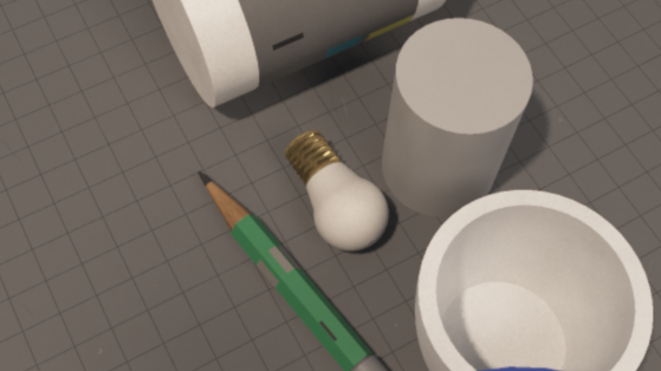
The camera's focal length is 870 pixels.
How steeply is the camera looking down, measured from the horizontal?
about 64°
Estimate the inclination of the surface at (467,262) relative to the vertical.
about 11°
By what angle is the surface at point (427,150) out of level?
about 90°
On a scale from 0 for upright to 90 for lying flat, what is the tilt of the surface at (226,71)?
about 12°
